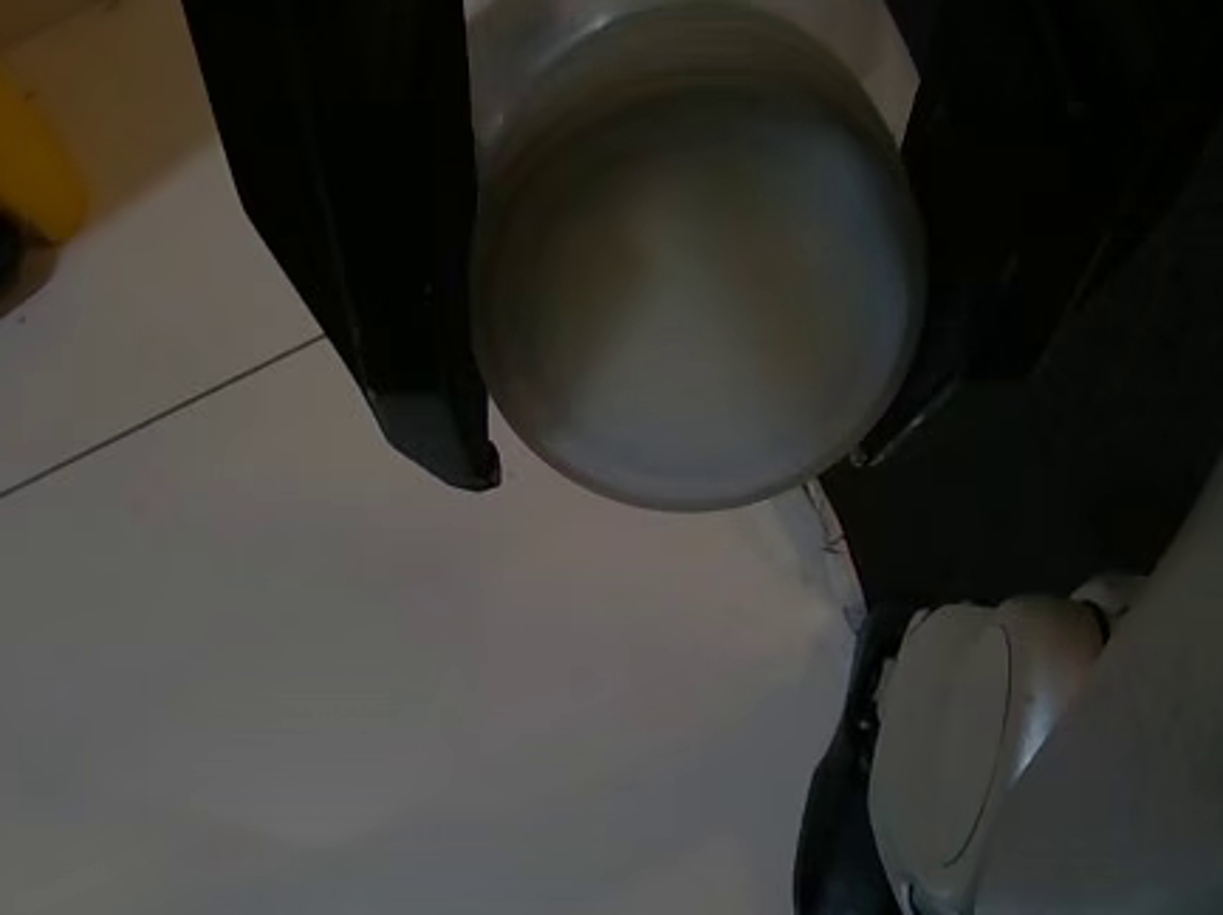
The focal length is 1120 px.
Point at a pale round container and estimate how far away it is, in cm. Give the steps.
Position in the image: (699, 244)
Endpoints: (479, 219), (916, 210)
Apparent size = sqrt((916 - 479)^2 + (219 - 210)^2) = 437 px
Physical size: about 3.3 cm
Depth = focal length * physical size / apparent size = 1120 * 3.3 / 437 = 8.5 cm
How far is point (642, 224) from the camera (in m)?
0.09
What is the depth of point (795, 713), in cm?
58.4
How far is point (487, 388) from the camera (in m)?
0.09
